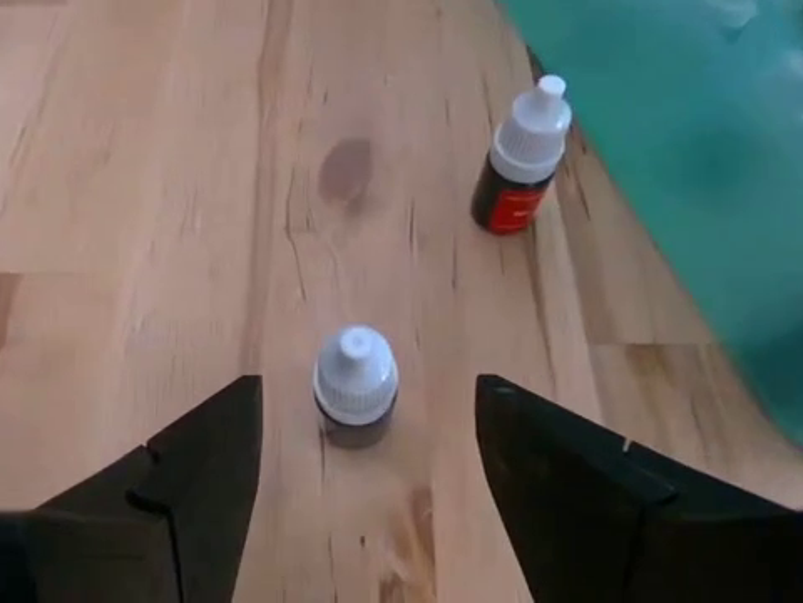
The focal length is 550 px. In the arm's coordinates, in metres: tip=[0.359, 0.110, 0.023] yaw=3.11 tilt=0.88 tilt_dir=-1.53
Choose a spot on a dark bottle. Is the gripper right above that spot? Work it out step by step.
Dark bottle: at (355, 384)
Spot straight below the gripper: (377, 397)
Error right in the image ≈ -0.004 m
Error up in the image ≈ 0.000 m
Image right, in the arm's axes = (cos(yaw), sin(yaw)) = (cos(3.11), sin(3.11)) = (-1.000, 0.032)
Image up, in the arm's axes = (-sin(yaw), cos(yaw)) = (-0.032, -1.000)
Move = error right × image right + error up × image up = -0.004 × (-1.000, 0.032) + 0.000 × (-0.032, -1.000) = (0.004, 0.000) m
New position = tip + move = (0.359, 0.110) + (0.004, 0.000) = (0.363, 0.110) m
Length of the move = √(0.004² + 0.000²) = 0.004 m
Lined up (within 0.02 m)? 0.004 < 0.02, so yes
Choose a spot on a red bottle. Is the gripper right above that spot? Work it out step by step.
Red bottle: at (517, 163)
Spot straight below the gripper: (377, 397)
Error right in the image ≈ 0.039 m
Error up in the image ≈ 0.062 m
Image right, in the arm's axes = (cos(yaw), sin(yaw)) = (cos(3.11), sin(3.11)) = (-1.000, 0.032)
Image up, in the arm's axes = (-sin(yaw), cos(yaw)) = (-0.032, -1.000)
Move = error right × image right + error up × image up = 0.039 × (-1.000, 0.032) + 0.062 × (-0.032, -1.000) = (-0.041, -0.061) m
New position = tip + move = (0.359, 0.110) + (-0.041, -0.061) = (0.318, 0.049) m
Length of the move = √((-0.041)² + (-0.061)²) = 0.073 m
Lined up (within 0.02 m)? 0.073 ≥ 0.02, so no
